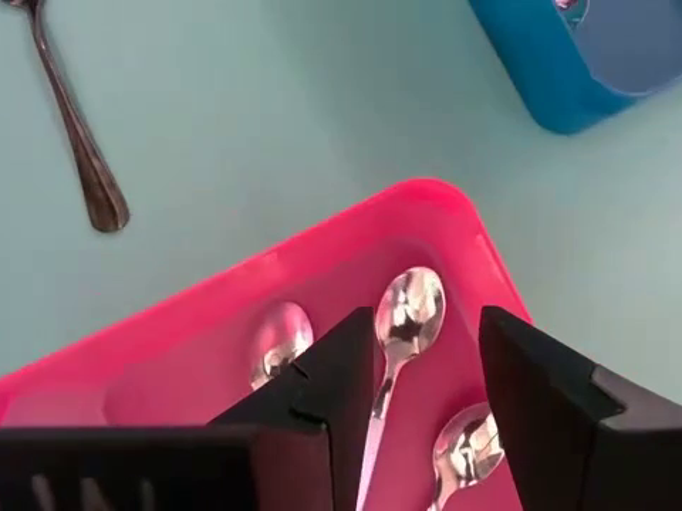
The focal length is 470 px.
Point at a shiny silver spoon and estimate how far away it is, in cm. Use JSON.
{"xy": [468, 454], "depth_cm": 19.7}
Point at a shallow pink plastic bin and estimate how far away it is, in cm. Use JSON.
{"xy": [155, 371], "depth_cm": 20.8}
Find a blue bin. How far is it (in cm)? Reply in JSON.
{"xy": [587, 68], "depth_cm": 16.5}
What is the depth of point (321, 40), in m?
0.230
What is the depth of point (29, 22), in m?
0.223
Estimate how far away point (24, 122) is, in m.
0.218
